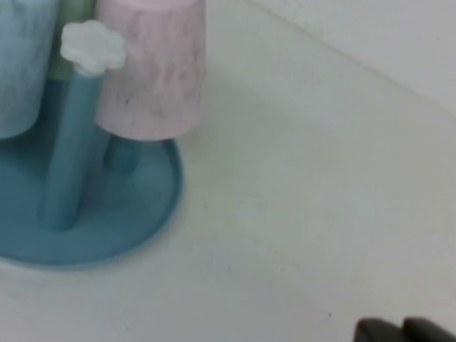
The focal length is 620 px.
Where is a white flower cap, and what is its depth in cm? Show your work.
Pixel: (94, 47)
Endpoints: (61, 49), (125, 49)
Apparent span = 125 - 61 = 64 px
Physical span ~ 3.1 cm
Depth = focal length * physical span / apparent span = 620 * 3.1 / 64 = 30.0 cm
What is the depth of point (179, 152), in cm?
45.3
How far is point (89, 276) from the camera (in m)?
0.378
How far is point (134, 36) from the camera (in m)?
0.328
